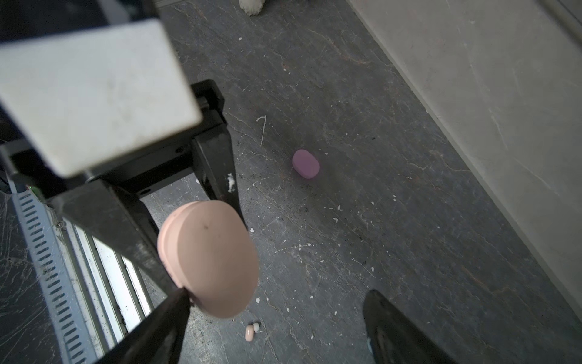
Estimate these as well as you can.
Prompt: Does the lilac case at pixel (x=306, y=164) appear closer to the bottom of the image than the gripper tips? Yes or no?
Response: no

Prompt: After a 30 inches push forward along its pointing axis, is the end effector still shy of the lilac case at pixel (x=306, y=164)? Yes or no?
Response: no

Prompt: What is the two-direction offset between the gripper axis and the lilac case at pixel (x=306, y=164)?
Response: 4.8 centimeters right, then 6.2 centimeters down

